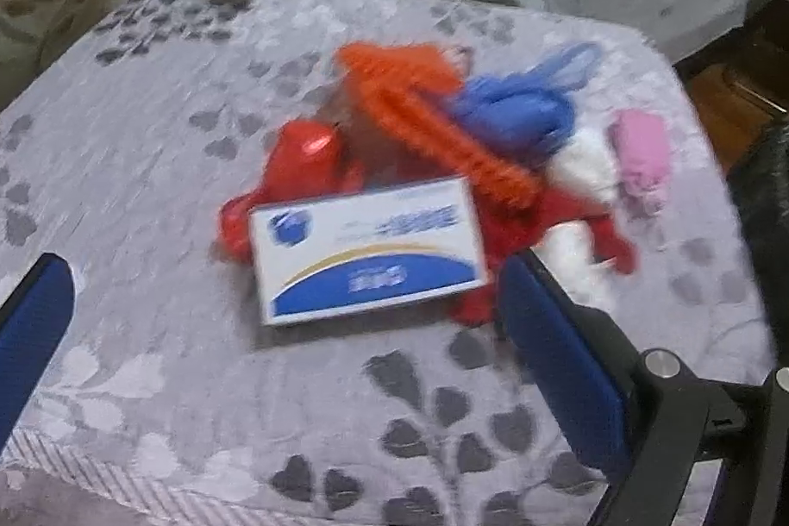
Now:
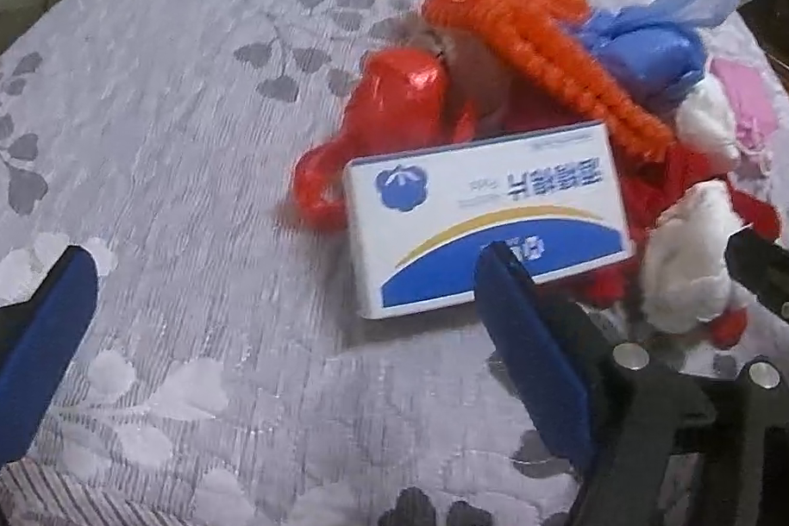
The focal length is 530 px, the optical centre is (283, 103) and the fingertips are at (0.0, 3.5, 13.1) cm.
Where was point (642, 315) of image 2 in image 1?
[504, 335]
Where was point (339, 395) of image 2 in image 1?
[246, 383]
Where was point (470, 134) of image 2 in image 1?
[356, 186]
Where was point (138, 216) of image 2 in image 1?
[106, 248]
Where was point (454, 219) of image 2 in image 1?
[331, 252]
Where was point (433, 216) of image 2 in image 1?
[314, 249]
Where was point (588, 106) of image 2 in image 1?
[452, 163]
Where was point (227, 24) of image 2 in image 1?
[185, 93]
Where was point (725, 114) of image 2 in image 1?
[602, 163]
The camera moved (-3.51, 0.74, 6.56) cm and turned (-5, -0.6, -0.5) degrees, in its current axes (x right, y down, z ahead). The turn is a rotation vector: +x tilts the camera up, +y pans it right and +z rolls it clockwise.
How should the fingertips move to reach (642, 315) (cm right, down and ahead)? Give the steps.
In image 1: (504, 335)
Lens distortion: too large to triangulate
Estimated depth: about 17.1 cm
Right of the camera: about 15.1 cm
Down from the camera: about 8.9 cm
From the fingertips = (right, down, depth) - fingertips = (15.1, 8.9, 17.1) - (0.0, 3.5, 13.1) = (15.1, 5.4, 4.0) cm
Is that point where the fingertips would close? no
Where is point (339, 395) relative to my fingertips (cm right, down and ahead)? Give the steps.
In image 1: (246, 383)
Lens distortion: too large to triangulate
Estimated depth: about 16.5 cm
Right of the camera: about 2.0 cm
Down from the camera: about 10.3 cm
From the fingertips = (right, down, depth) - fingertips = (2.0, 10.3, 16.5) - (0.0, 3.5, 13.1) = (2.0, 6.8, 3.4) cm
Is that point where the fingertips would close? no
